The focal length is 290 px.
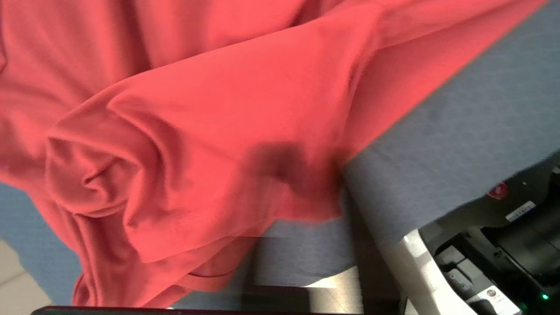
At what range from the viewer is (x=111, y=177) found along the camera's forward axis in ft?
0.56

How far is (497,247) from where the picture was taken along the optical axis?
1.558ft

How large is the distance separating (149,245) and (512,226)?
54.6cm

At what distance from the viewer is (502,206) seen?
1.407ft

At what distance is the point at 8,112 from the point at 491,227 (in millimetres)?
594

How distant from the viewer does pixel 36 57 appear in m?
0.16

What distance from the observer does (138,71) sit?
6.08 inches

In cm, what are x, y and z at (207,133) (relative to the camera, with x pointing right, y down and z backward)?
(-3.9, -1.6, -15.0)

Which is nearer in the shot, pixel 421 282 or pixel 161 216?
pixel 161 216

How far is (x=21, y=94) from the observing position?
172 mm

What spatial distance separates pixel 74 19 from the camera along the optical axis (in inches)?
6.06

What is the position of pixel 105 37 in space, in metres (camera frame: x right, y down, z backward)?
(-0.093, -0.066, -0.148)

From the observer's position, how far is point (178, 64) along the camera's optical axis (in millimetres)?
139

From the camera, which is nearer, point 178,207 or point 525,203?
point 178,207

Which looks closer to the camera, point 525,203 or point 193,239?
point 193,239

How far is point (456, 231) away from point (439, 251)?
0.156 ft

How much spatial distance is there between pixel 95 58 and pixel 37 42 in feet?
0.13

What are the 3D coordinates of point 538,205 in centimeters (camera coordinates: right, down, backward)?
(40.1, 6.5, -44.0)

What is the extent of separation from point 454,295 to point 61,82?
595 millimetres

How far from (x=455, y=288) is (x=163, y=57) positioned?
1.884 feet

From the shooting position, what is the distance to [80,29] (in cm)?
15.1
